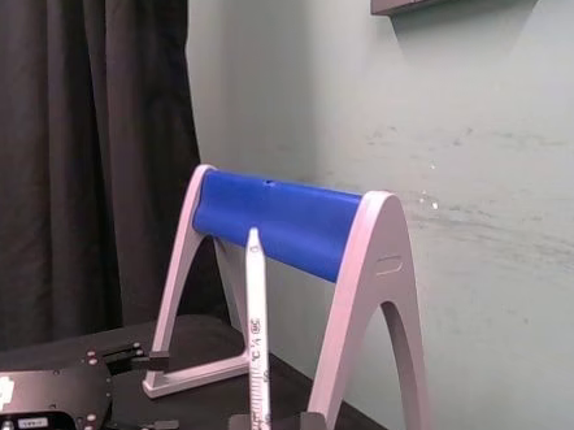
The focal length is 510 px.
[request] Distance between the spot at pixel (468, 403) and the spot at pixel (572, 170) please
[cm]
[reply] 37.2
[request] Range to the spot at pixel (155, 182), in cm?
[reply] 99.2
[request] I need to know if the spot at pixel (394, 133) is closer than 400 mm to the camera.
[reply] No
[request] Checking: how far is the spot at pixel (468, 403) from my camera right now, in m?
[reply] 0.778
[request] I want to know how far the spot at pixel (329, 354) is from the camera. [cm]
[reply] 37.0
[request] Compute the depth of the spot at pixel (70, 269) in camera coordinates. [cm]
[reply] 104.2
